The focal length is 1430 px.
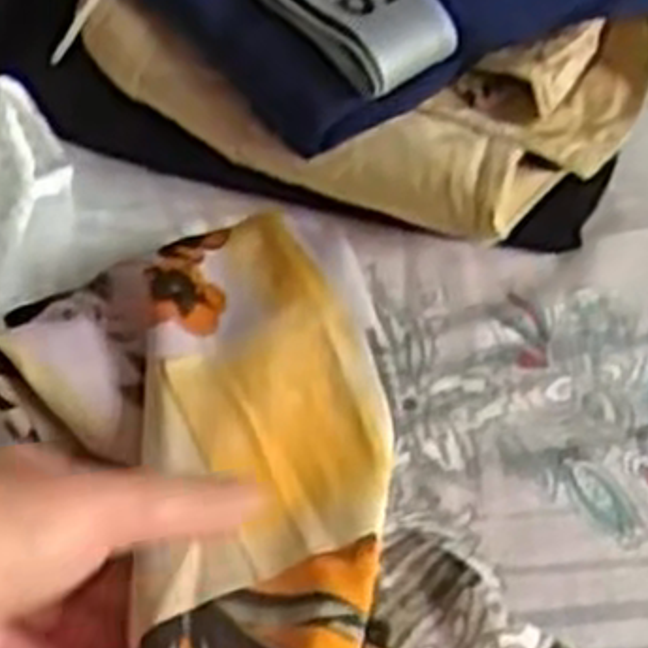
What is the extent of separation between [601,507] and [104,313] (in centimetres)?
19.3

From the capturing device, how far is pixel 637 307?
58.2cm

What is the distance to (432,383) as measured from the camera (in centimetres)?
54.5

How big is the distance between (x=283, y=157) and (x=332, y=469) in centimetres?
15.3

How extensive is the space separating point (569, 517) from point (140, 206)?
22.1 centimetres

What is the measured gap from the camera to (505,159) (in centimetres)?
56.2

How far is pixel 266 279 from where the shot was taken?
21.02 inches

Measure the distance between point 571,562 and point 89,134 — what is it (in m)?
0.283

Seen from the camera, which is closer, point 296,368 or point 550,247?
point 296,368

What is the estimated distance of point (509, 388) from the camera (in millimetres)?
545

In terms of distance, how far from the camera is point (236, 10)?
58.1 centimetres

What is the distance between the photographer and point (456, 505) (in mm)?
513

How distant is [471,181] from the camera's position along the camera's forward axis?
55.5 cm

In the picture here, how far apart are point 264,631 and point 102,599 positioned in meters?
0.065

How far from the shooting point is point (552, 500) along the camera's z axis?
0.516 metres

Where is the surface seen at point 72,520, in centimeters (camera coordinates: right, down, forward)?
(-7.0, 5.5, 39.4)

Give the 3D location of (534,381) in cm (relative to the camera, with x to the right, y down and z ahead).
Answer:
(7.9, 2.2, 54.8)

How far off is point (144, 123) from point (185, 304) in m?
0.131

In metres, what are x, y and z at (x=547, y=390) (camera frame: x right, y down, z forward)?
(0.083, 0.025, 0.547)
